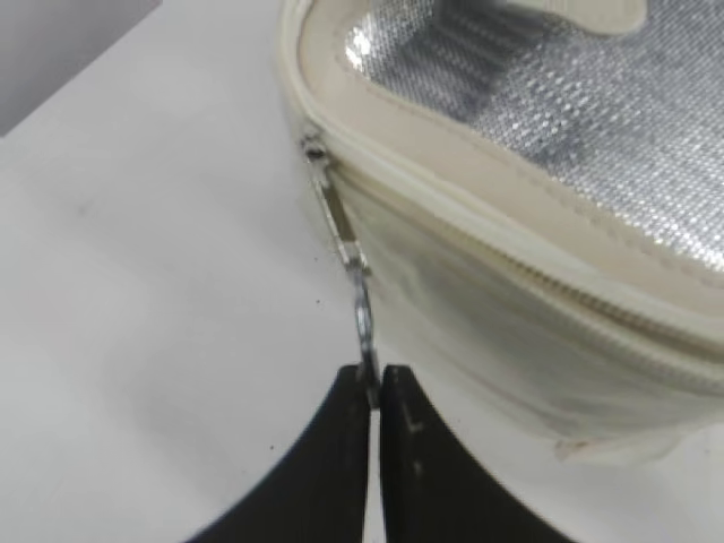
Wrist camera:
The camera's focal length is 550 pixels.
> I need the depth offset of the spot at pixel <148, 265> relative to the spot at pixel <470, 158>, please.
About 6.6 in further away.
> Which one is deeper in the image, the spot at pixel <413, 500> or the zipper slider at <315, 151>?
That would be the zipper slider at <315, 151>.
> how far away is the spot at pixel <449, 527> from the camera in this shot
2.5 in.
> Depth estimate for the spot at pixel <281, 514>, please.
Depth: 2.6 in.
